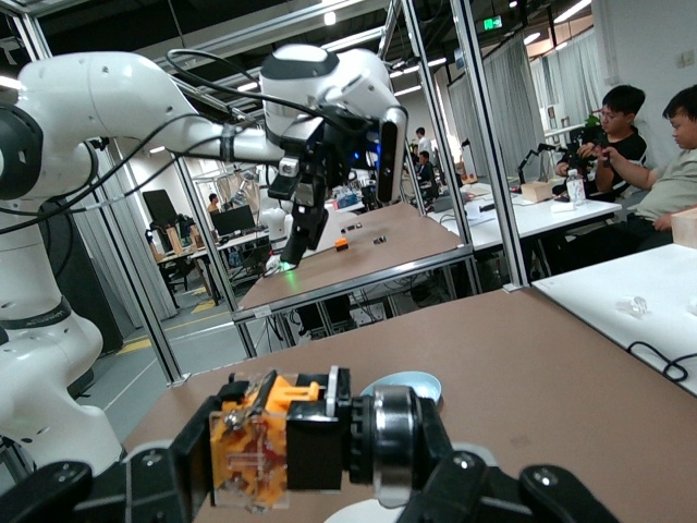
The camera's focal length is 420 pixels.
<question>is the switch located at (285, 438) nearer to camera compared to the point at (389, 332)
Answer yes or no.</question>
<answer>yes</answer>
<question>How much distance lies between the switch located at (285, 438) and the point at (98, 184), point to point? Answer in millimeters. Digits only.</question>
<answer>566</answer>
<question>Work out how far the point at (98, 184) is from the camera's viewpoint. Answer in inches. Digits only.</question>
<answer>22.2</answer>
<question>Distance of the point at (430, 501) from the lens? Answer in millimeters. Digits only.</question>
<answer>91</answer>
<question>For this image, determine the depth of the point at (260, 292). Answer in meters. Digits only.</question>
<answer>2.274</answer>
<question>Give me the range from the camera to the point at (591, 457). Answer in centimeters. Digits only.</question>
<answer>62.4</answer>
